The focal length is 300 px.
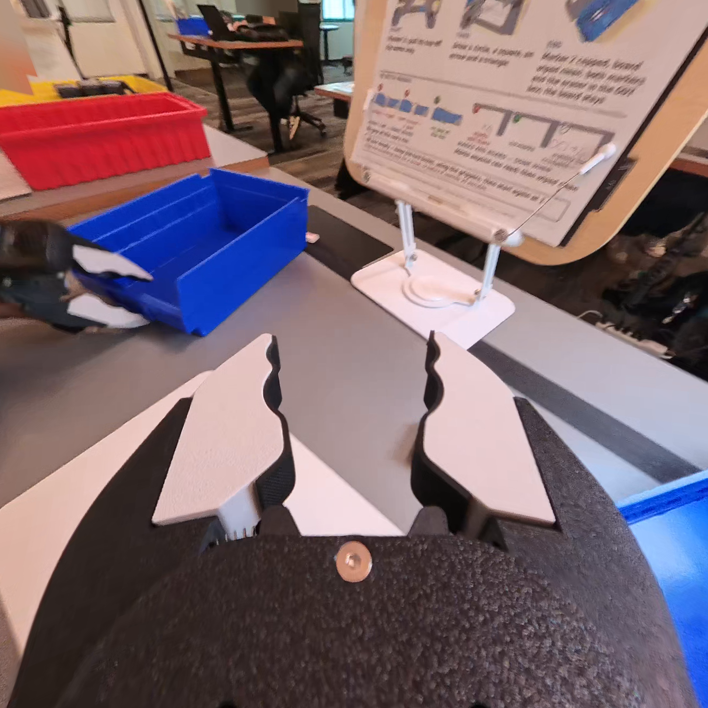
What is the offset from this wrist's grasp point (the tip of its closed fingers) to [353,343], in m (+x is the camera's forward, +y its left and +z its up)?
(0.261, 0.000, 0.006)

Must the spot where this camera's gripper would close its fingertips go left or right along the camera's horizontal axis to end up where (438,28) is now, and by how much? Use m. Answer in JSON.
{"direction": "right", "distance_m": 0.083}

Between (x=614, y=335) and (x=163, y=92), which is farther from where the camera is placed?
(x=614, y=335)

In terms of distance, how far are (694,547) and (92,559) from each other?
416 millimetres

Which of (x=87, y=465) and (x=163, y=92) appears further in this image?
(x=163, y=92)

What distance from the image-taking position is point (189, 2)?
4.495m

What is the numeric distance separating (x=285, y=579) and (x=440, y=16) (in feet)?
1.449

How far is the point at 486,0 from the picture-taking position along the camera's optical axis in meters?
0.258

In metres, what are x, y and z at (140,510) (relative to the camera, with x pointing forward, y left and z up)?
(0.061, 0.044, -0.032)

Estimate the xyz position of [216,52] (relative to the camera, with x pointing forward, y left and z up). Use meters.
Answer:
(2.664, 1.235, 2.703)

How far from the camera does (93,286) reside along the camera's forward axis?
42.0 cm

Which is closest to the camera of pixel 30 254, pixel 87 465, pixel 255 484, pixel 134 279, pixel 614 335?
pixel 255 484

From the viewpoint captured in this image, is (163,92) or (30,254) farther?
(163,92)

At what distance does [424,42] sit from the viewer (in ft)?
0.990

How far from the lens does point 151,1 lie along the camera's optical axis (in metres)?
4.266

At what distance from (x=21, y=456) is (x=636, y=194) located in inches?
23.46

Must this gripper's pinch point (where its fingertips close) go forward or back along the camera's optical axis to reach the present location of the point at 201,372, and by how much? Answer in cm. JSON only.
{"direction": "forward", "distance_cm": 22.3}

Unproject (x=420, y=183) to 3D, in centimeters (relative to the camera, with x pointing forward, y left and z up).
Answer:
(34.1, -7.7, 19.6)

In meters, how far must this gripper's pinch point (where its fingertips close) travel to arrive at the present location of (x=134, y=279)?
0.396

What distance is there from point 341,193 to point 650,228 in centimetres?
204.4

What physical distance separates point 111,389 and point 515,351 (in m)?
0.508

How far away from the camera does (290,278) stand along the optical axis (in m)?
0.497

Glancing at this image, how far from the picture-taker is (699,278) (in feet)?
4.425

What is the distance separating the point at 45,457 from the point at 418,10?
580mm

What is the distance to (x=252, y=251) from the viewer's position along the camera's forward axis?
1.363ft

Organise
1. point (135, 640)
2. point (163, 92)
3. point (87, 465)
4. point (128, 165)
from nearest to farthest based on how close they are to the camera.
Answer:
point (135, 640) → point (87, 465) → point (128, 165) → point (163, 92)

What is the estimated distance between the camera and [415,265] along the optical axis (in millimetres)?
519
